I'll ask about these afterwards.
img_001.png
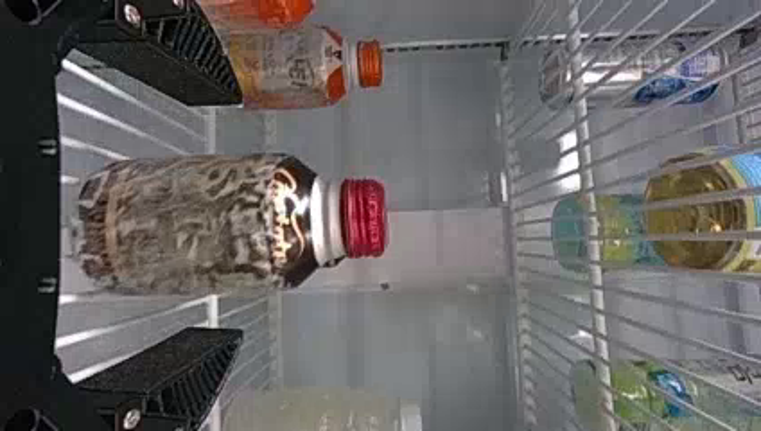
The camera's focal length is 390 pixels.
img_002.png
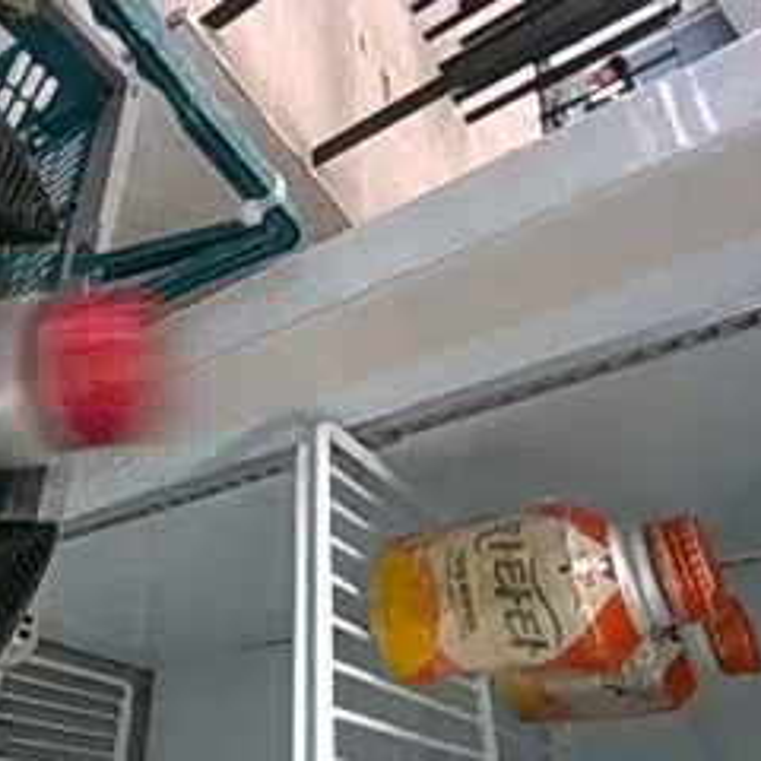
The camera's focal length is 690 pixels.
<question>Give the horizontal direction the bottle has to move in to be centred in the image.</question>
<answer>Left.</answer>
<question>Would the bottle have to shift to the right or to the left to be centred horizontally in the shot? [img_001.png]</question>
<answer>Right.</answer>
